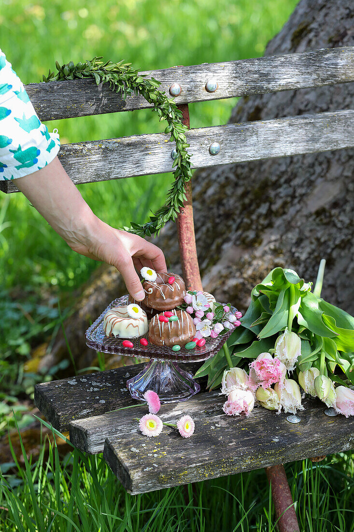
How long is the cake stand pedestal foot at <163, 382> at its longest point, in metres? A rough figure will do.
approx. 0.12 m
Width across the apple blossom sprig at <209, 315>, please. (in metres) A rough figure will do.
approx. 0.07 m
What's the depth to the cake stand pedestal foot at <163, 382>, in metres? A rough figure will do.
approx. 1.33 m
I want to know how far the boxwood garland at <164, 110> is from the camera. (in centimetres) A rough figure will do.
approx. 132 cm
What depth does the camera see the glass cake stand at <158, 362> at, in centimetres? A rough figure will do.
approx. 134 cm
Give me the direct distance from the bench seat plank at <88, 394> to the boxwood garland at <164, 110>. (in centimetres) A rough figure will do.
approx. 49 cm
